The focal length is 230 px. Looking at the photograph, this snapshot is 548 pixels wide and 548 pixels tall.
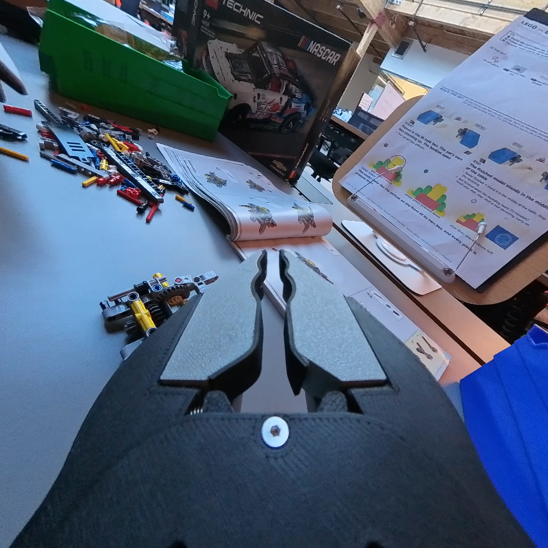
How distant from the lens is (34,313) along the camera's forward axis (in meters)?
0.147

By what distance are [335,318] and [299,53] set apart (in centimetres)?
58.7

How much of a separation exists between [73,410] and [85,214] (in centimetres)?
18.0

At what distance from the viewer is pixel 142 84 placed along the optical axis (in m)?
0.405

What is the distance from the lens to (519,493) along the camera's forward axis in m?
0.161

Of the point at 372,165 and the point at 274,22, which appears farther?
the point at 274,22

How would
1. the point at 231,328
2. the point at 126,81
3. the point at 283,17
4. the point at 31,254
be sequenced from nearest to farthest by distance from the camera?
the point at 231,328 < the point at 31,254 < the point at 126,81 < the point at 283,17

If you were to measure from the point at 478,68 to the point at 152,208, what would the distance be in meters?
0.582

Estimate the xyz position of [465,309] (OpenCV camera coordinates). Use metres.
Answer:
(0.392, 0.073, 0.470)

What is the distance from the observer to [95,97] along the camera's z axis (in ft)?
1.289

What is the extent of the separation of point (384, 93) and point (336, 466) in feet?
15.147

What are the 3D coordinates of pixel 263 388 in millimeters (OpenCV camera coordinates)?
(-8, 88, 175)

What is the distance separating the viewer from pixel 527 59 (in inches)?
15.03

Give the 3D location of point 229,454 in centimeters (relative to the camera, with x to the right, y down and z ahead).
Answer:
(-0.9, 3.6, 4.6)

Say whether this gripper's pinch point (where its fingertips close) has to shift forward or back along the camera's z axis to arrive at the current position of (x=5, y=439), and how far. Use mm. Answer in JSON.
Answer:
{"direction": "back", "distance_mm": 46}

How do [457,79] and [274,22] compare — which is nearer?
[457,79]

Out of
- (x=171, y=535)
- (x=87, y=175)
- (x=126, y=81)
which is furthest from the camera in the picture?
(x=126, y=81)

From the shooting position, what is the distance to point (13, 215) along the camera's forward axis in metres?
0.190

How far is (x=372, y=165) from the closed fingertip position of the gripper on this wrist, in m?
0.377

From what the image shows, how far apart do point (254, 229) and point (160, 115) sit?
36.3 cm

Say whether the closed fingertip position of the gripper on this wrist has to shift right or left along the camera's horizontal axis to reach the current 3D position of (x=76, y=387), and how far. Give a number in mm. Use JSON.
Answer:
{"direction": "left", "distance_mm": 111}

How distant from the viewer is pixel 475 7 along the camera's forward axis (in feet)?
14.442

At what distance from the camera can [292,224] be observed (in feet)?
1.092

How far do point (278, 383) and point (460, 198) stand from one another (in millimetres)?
400

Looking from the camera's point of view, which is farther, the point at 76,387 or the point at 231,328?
the point at 76,387

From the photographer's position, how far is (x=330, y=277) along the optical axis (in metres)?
0.322

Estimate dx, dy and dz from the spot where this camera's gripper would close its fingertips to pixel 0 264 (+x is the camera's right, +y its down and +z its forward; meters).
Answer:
(-0.188, 0.008, 0.006)
